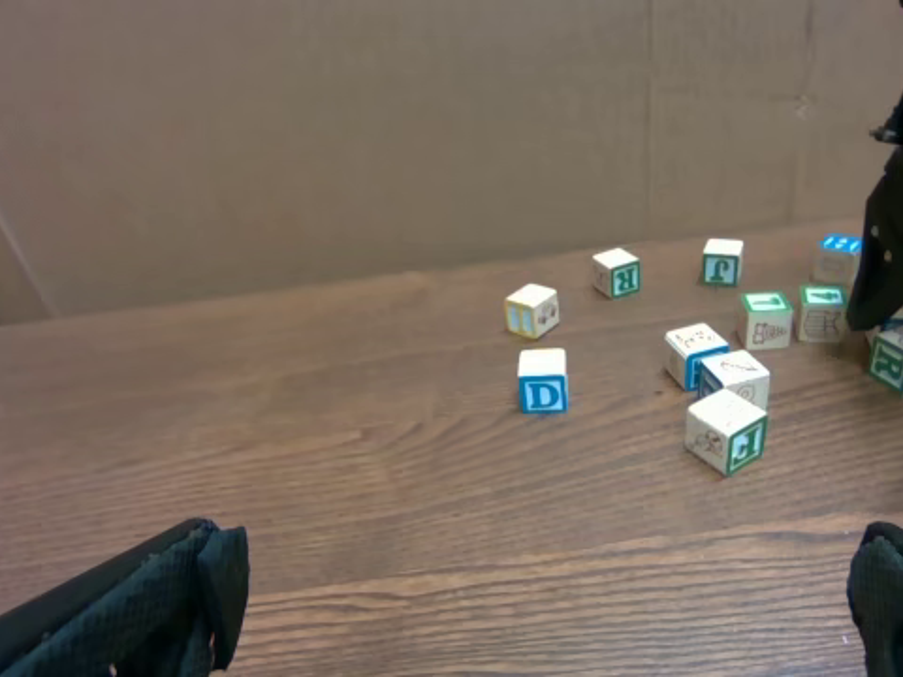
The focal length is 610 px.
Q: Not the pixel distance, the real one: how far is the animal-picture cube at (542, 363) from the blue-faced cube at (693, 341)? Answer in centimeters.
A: 9.9 centimeters
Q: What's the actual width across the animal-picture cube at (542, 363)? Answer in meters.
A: 0.029 meters
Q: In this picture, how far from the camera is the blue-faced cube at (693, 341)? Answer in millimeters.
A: 395 millimeters
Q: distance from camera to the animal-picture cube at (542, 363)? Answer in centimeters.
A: 38.6 centimeters
